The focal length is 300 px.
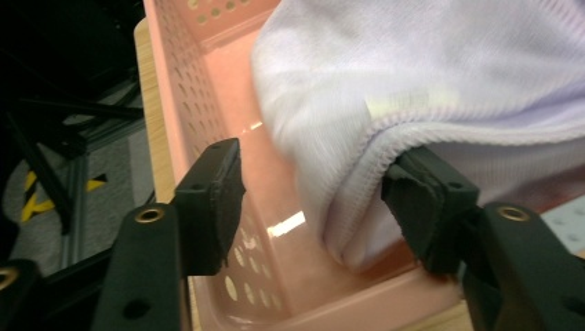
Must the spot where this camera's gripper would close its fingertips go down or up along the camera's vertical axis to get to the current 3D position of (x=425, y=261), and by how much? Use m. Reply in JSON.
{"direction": "down", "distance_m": 0.024}

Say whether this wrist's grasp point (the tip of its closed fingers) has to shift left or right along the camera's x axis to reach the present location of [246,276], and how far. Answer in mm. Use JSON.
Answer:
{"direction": "left", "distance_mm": 31}

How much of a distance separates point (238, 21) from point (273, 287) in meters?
0.242

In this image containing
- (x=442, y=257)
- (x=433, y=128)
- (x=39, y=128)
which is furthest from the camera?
(x=39, y=128)

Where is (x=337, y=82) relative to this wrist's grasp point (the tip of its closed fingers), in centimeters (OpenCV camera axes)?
(1.4, -4.7, 4.8)

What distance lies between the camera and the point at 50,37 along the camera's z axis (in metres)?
1.110

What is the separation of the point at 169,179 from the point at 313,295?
12.9 cm

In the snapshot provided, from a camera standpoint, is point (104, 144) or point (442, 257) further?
point (104, 144)

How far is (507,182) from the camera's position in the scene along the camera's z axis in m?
0.117

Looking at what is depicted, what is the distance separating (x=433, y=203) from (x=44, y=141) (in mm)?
1357

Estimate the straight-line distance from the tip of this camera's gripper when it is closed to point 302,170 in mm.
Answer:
30

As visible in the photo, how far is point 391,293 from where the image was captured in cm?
9.0

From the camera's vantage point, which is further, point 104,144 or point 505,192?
point 104,144

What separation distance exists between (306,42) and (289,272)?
15.0 cm

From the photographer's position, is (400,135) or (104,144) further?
(104,144)

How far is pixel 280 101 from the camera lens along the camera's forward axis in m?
0.186

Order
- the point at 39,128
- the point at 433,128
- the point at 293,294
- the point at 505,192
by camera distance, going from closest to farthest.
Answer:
the point at 433,128 < the point at 505,192 < the point at 293,294 < the point at 39,128

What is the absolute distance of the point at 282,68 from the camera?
0.664 feet

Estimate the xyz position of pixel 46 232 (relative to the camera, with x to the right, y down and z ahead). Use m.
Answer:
(-0.834, 0.226, 1.005)

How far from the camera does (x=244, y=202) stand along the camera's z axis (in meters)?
0.187

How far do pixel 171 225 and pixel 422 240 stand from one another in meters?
0.063

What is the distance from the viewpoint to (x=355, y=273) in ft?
0.525

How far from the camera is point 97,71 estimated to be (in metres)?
1.268

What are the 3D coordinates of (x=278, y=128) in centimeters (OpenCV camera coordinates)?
(-0.9, -2.2, 17.6)

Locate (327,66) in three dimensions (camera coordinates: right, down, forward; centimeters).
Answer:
(2.1, -6.1, 18.3)

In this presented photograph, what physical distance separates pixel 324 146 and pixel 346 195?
0.076 ft

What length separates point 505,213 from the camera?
0.069m
